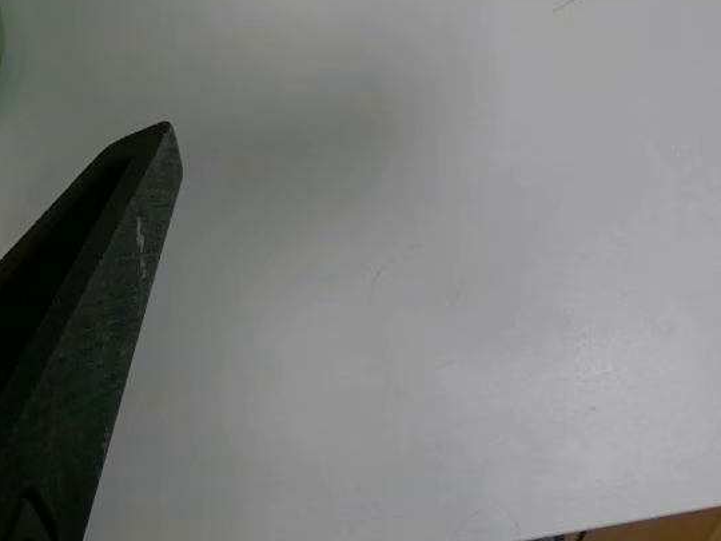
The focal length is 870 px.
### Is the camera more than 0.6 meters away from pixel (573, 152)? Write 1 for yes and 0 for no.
0

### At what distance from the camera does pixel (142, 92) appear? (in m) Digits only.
0.301

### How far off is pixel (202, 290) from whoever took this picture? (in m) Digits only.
0.307

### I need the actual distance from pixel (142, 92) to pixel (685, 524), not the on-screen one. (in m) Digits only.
1.011

